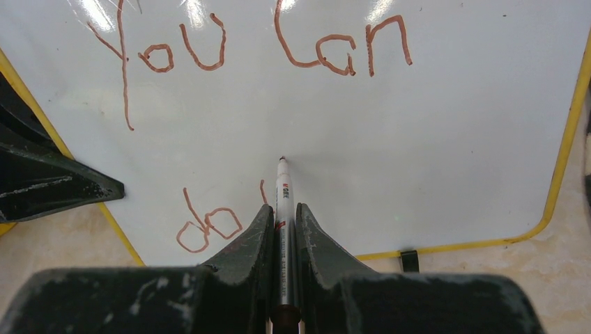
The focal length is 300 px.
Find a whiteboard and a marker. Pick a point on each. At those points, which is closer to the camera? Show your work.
Whiteboard: at (419, 144), depth ≈ 20.4 cm
Marker: at (286, 314), depth ≈ 8.2 cm
Depths: 8.2 < 20.4
Answer: marker
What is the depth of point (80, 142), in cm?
21.7
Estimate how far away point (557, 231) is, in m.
0.26
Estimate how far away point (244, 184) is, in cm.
22.6
